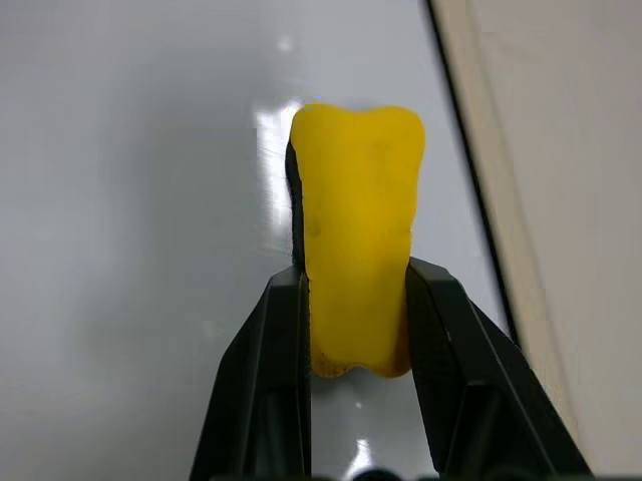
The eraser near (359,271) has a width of 0.029 metres.
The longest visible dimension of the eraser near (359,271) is 0.063 metres.
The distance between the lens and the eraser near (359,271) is 0.090 metres.
